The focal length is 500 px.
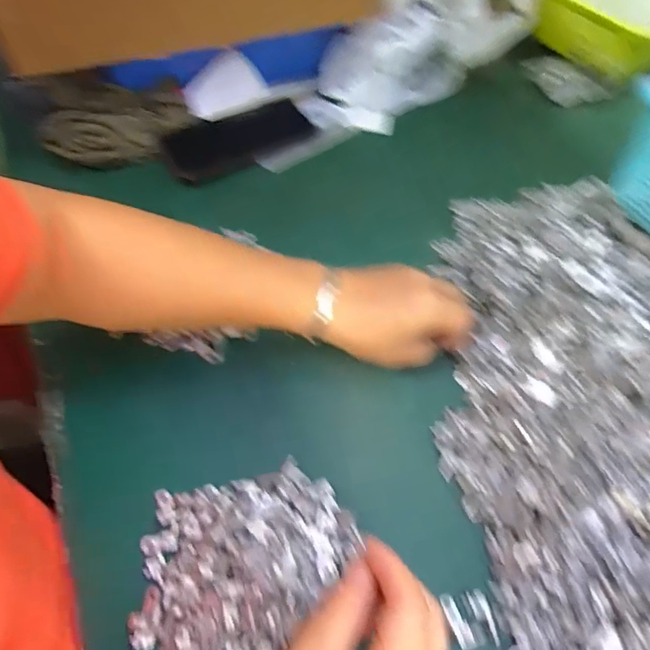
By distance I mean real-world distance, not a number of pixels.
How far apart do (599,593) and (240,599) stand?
19.8 centimetres

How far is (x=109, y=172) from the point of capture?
0.53 meters

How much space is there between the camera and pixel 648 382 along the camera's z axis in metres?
0.30

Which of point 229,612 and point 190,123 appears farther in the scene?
point 190,123

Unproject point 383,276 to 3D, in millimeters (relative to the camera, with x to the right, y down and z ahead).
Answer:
(41, -34, 352)

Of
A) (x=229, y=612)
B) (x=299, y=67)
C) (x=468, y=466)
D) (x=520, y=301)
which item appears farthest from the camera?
(x=299, y=67)

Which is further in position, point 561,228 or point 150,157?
point 150,157

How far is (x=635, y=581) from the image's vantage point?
0.877ft

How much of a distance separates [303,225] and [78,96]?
271 mm

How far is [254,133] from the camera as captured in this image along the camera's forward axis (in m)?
0.58

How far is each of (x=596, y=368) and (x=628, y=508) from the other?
0.09 metres

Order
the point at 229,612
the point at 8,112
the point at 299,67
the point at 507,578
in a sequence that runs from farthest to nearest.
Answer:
the point at 299,67 > the point at 8,112 > the point at 507,578 > the point at 229,612

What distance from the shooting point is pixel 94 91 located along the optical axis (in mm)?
530

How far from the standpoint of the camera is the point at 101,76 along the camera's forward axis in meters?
0.52

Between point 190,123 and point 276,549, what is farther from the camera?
point 190,123

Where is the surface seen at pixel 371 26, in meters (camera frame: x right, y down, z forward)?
(0.049, -0.319, 0.538)

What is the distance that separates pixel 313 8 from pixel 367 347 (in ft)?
1.51

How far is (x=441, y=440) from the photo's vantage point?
1.201 ft

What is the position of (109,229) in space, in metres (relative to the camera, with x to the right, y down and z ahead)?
(-0.137, -0.060, 0.319)

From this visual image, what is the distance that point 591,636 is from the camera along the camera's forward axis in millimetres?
277

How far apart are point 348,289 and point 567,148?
1.456 feet

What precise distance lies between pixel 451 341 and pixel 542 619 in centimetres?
19.1

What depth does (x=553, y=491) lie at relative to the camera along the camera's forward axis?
311 mm
